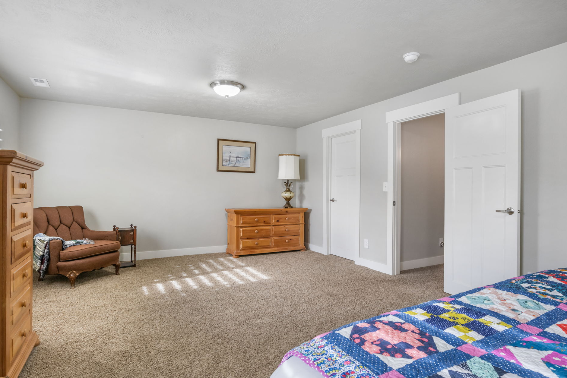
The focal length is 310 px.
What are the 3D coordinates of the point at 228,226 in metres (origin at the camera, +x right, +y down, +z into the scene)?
(-0.92, 0.63, 5.22)

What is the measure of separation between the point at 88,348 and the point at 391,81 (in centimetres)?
350

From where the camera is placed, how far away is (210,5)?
6.48ft

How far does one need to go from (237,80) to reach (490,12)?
2.27 meters

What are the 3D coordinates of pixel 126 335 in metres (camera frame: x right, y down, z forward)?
(-1.15, 1.07, 2.27)

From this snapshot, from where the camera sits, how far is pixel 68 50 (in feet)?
8.61

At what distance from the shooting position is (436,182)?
4.45 meters

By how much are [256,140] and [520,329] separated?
16.1 ft

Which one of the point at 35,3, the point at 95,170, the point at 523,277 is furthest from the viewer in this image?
the point at 95,170

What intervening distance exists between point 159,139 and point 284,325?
11.7ft

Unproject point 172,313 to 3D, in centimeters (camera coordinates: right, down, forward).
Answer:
(-96, 107, 267)

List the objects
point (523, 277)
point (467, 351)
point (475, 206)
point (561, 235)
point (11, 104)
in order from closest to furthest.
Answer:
point (467, 351) → point (523, 277) → point (561, 235) → point (475, 206) → point (11, 104)

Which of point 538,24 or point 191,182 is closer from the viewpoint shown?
point 538,24

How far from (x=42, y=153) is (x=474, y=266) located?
5.22 meters

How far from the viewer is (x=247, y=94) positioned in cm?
382

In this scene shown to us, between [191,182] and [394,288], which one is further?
[191,182]

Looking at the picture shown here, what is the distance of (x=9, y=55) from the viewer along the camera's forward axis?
107 inches

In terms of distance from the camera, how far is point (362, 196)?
4.32 meters

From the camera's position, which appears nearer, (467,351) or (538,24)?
(467,351)

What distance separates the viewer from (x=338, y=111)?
15.0 feet

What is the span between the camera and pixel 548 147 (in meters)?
2.44

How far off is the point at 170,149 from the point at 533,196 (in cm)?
454

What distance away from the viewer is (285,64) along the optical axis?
2872 mm
